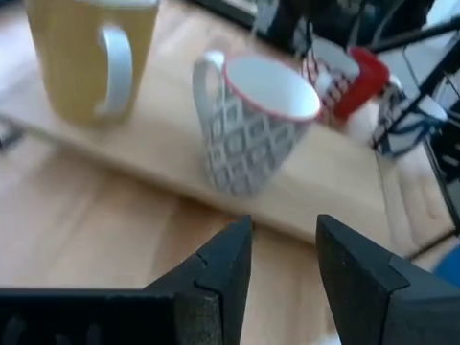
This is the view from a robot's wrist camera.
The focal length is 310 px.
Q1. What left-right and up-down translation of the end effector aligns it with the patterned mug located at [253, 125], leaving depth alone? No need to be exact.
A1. left 15 mm, up 13 mm

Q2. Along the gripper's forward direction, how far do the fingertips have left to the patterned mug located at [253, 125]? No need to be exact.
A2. about 125 mm

